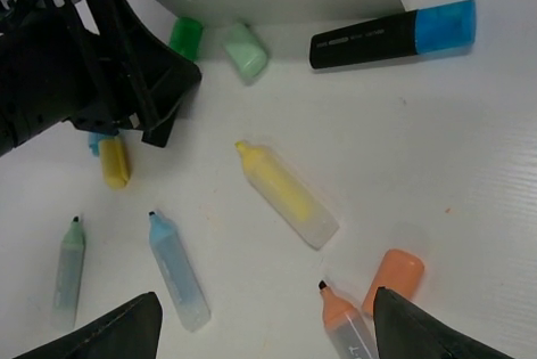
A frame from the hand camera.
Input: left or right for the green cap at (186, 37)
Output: left
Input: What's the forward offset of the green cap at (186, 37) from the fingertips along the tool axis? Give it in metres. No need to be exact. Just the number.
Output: 0.28
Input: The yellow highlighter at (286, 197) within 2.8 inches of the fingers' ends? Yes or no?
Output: No.
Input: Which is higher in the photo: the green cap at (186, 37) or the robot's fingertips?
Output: The green cap at (186, 37).
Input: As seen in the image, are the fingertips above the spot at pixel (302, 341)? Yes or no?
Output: Yes.
